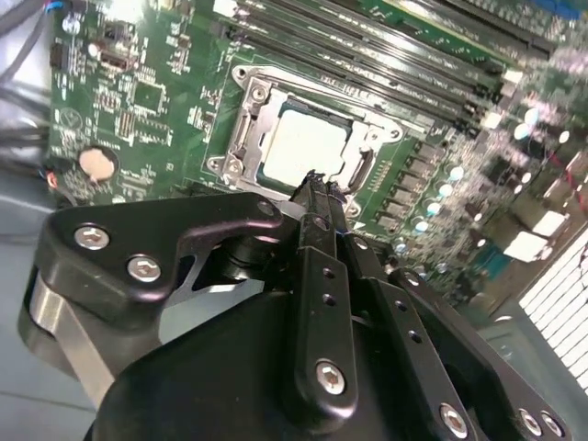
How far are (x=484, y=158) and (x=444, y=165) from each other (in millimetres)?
25

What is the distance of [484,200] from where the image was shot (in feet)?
0.780

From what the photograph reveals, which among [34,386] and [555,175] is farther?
[555,175]

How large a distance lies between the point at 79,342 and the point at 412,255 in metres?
0.232

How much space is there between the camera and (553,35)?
0.187 meters

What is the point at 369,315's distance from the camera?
0.095 meters

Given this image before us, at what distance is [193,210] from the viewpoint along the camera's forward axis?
92mm

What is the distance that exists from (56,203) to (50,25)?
0.342ft

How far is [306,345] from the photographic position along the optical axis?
0.066 meters

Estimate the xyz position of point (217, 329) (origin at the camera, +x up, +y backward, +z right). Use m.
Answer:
(-0.021, -0.070, -0.014)

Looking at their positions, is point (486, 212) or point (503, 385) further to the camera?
point (486, 212)

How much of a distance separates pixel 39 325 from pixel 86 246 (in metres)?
0.023

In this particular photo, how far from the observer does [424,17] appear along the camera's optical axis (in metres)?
0.175

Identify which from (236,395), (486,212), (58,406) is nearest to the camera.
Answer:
(236,395)

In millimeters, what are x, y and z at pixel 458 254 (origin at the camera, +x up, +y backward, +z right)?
(-26, -261, 120)

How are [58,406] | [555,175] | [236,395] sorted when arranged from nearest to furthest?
[236,395], [58,406], [555,175]

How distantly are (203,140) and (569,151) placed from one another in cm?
21.5

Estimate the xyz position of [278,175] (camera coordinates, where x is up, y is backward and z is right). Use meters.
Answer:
(0.026, -0.219, -0.008)

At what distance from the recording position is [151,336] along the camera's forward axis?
2.73 inches

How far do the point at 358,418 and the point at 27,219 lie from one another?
0.234 meters

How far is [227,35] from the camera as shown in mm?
173

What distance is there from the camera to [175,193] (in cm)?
23.3
